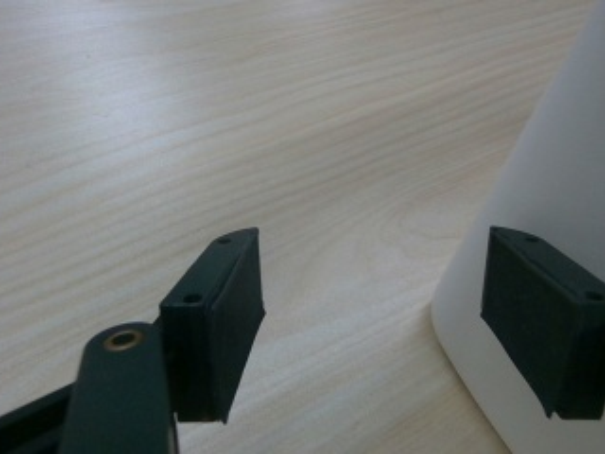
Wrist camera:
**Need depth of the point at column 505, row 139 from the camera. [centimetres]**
23.8

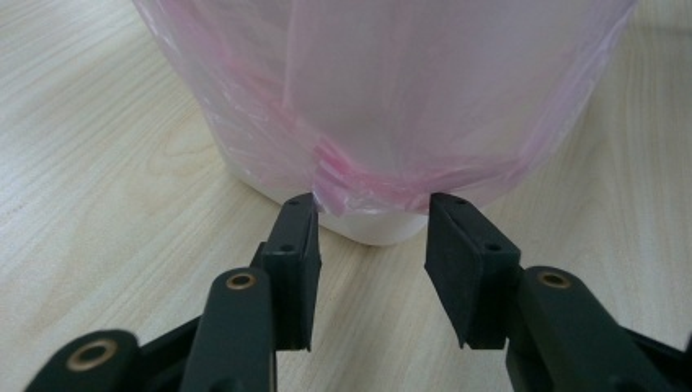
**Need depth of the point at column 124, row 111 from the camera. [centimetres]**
19.1

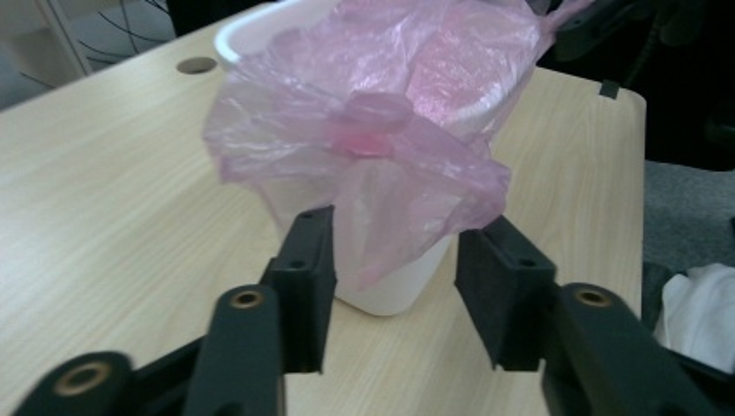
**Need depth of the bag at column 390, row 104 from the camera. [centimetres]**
9.0

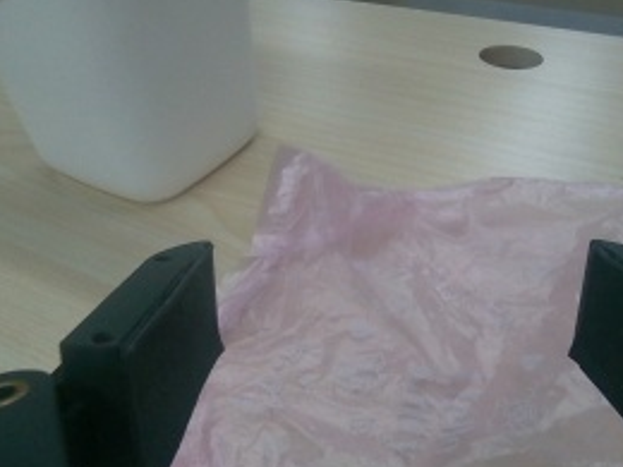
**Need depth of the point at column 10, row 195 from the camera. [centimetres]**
29.4

